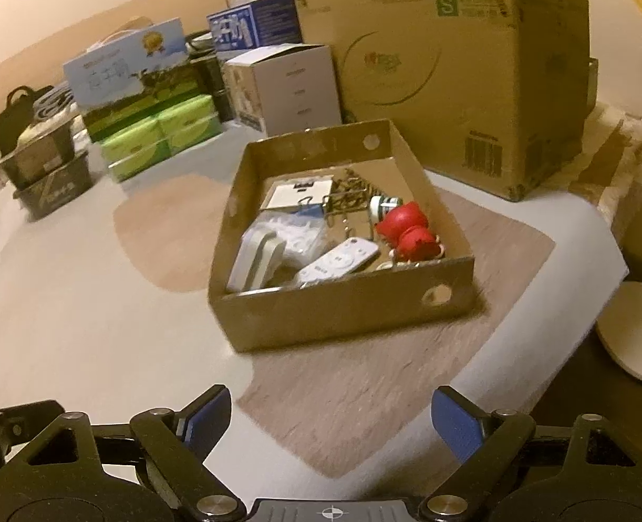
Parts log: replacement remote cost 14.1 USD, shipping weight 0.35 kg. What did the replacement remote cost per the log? The replacement remote cost 14.1 USD.
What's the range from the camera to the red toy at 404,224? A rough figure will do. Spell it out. thirty-eight centimetres
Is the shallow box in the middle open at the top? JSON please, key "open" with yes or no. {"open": "yes"}
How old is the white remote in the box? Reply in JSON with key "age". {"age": "can't tell from the photo"}
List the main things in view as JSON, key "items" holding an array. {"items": ["open shallow cardboard box", "white remote", "red object", "metal chain", "clear plastic bag", "large cardboard box", "white box", "blue and white box", "green packs", "dark baskets", "gripper jaws"]}
